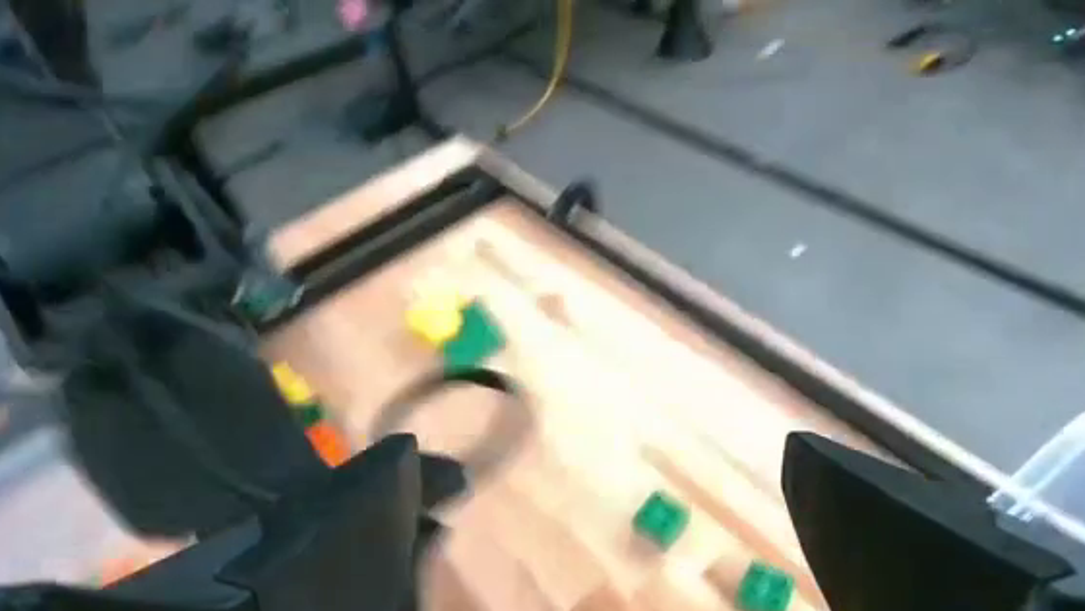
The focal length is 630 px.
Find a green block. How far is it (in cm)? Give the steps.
Location: (659, 522)
Opposite edges: (648, 539), (674, 500)
Apparent size = √((674 - 648)² + (539 - 500)²) = 47 px
True size ≈ 3.6 cm
Distance from the camera = focal length × true size / apparent size = 630 × 3.6 / 47 = 48.3 cm
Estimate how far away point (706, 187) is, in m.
2.185
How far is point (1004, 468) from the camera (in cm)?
138.2
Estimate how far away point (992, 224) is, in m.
1.867
